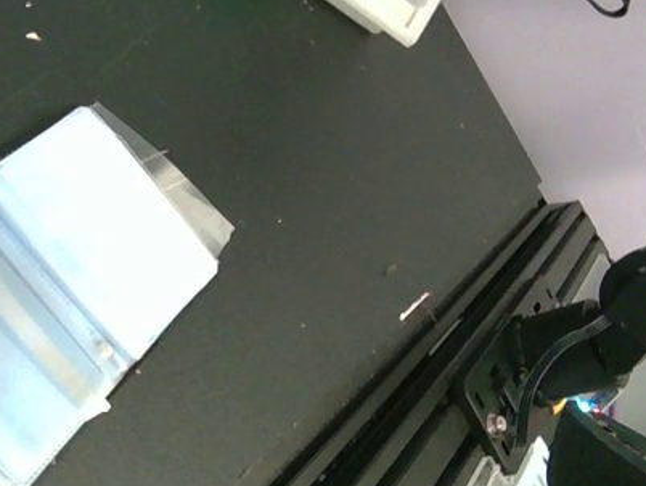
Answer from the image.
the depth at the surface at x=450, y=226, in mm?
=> Its depth is about 508 millimeters.
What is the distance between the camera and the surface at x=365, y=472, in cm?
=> It's roughly 33.6 centimeters from the lens.
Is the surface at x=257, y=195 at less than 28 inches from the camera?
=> Yes
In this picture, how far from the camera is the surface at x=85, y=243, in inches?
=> Somewhere near 9.7 inches.
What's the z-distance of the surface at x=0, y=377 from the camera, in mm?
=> Close to 206 millimeters.
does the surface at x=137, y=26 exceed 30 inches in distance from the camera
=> No
